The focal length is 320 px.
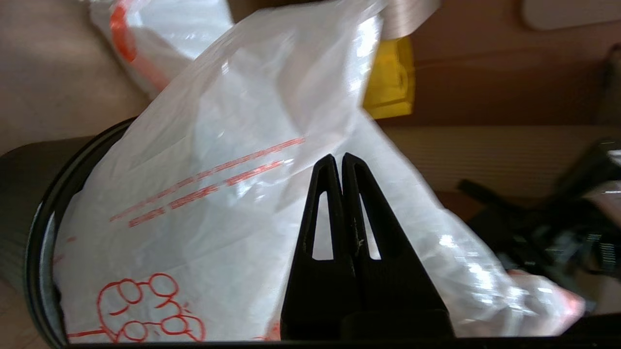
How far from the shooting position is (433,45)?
2.752 feet

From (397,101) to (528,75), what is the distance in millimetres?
380

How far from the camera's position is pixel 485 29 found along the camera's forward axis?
2.533ft

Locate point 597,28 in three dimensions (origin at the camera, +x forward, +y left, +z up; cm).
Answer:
(69.1, -64.3, 33.6)

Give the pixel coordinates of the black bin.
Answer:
(29, 208)

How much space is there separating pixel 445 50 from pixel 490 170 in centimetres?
37.3

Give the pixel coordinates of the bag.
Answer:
[219,193]

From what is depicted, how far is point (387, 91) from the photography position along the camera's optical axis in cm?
65.9

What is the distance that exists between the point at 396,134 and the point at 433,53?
0.896 ft

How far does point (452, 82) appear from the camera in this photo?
0.872 m

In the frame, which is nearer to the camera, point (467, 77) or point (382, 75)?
point (382, 75)

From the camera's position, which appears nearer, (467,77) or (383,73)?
(383,73)

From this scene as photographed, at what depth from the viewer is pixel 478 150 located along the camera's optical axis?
0.671 m

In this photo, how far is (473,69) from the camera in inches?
32.77

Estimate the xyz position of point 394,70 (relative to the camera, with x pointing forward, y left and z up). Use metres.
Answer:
(0.623, -0.172, 0.217)

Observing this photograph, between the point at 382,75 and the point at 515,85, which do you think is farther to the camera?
the point at 515,85

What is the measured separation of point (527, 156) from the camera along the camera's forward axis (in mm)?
624

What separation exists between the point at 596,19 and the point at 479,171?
43.0 centimetres

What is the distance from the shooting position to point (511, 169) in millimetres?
634
